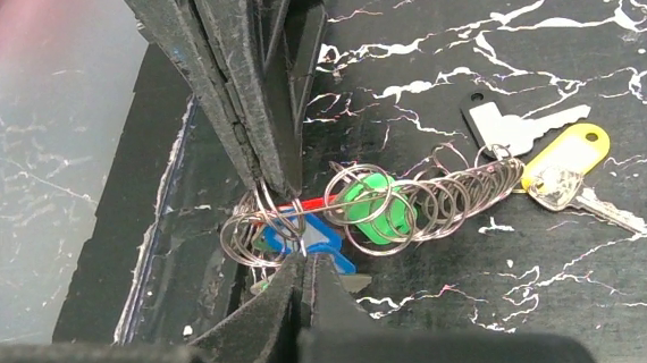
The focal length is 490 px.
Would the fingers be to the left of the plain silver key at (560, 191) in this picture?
Yes
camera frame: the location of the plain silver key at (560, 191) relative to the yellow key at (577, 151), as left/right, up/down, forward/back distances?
Left by 1.1 cm, down by 2.0 cm and back by 0.6 cm
